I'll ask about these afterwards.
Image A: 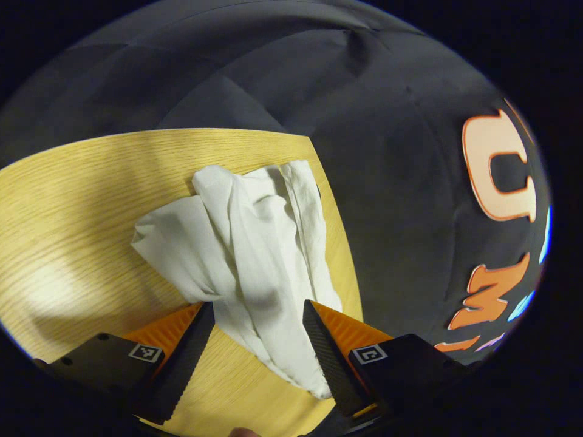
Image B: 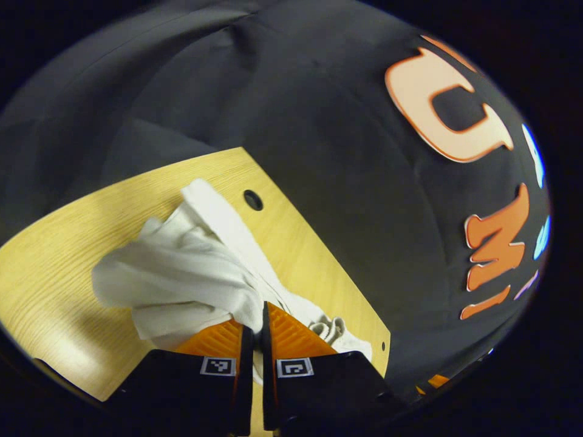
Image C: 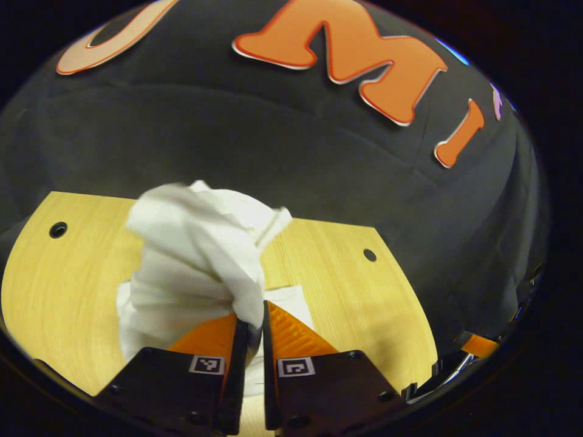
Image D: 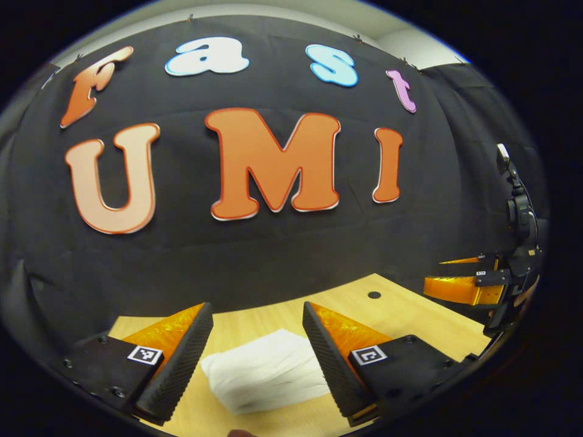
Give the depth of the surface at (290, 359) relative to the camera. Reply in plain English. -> By my estimate, the surface at (290, 359) is 394 mm from the camera.
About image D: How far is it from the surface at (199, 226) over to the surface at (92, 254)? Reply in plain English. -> The Euclidean distance from the surface at (199, 226) to the surface at (92, 254) measures 390 mm.
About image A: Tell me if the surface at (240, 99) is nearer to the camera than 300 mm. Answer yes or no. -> no
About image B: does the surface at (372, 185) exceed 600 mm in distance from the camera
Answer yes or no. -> no
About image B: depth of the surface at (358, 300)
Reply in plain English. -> The distance between the lens and the surface at (358, 300) is 568 mm.
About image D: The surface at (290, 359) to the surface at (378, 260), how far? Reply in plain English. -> The vector from the surface at (290, 359) to the surface at (378, 260) has a length of 569 mm.
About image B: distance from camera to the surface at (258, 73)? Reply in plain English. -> Measured from the camera, the surface at (258, 73) is 308 mm away.
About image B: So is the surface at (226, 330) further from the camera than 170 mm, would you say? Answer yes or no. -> no
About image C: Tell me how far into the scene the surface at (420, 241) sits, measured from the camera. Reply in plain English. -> The surface at (420, 241) has a depth from the camera of 781 mm.
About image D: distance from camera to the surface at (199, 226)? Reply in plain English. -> The range from the camera to the surface at (199, 226) is 466 mm.
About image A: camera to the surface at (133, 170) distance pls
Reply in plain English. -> The surface at (133, 170) has a depth from the camera of 110 mm.
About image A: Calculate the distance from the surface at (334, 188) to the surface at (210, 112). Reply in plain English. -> The segment joining the surface at (334, 188) and the surface at (210, 112) has a length of 381 mm.
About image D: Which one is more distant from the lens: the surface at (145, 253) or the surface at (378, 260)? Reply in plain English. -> Of the surface at (145, 253) and the surface at (378, 260), the one farther from the camera is the surface at (378, 260).
